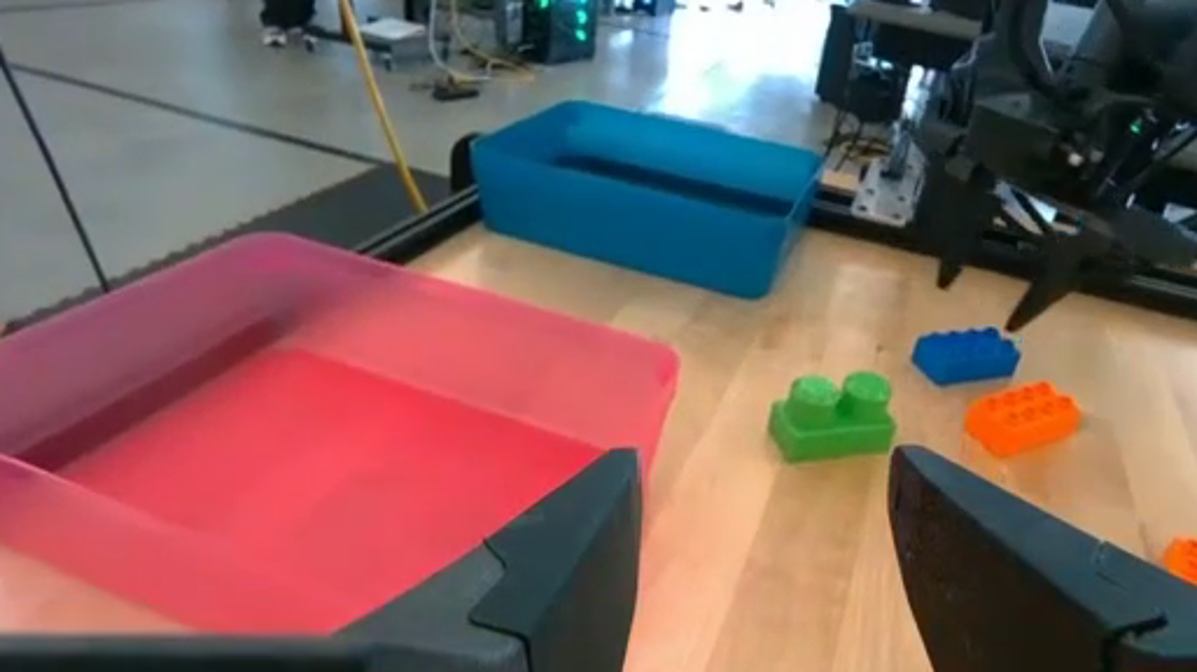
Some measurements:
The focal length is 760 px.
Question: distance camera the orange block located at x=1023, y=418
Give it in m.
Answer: approx. 0.441 m

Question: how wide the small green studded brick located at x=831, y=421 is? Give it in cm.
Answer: approx. 4.2 cm

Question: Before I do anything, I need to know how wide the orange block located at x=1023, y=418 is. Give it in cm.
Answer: approx. 3.7 cm

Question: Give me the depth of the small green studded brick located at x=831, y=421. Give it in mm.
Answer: approx. 411 mm

